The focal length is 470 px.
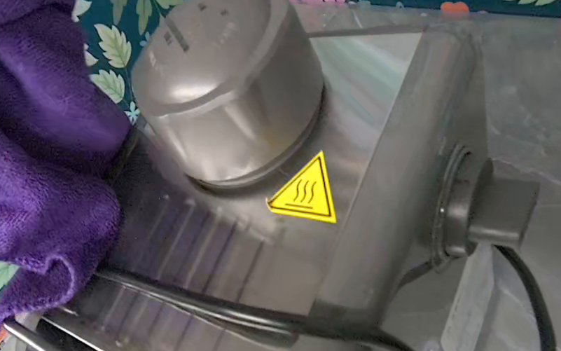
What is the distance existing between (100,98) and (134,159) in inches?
1.60

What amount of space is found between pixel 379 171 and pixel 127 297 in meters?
0.12

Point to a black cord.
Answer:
(245,312)

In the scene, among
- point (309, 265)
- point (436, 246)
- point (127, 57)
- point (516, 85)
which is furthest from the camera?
point (127, 57)

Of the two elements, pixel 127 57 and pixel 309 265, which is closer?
pixel 309 265

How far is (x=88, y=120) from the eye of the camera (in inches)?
8.10

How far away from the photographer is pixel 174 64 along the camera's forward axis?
187 millimetres

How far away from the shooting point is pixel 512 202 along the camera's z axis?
0.21 meters

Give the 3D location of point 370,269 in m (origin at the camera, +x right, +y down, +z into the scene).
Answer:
(0.030, 0.032, 0.175)

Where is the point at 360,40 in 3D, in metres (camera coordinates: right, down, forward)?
(0.031, -0.053, 0.231)

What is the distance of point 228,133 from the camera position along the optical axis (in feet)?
0.62

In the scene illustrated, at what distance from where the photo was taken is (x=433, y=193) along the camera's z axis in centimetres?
19.8

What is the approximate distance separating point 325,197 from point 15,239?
129 mm

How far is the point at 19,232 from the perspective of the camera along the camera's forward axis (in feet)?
0.59

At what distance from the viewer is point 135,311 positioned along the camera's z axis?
0.20m

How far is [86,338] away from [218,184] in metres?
0.09

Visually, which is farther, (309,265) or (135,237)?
(135,237)

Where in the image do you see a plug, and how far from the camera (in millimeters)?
(487, 212), 211 millimeters

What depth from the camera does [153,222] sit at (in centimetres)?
21.8
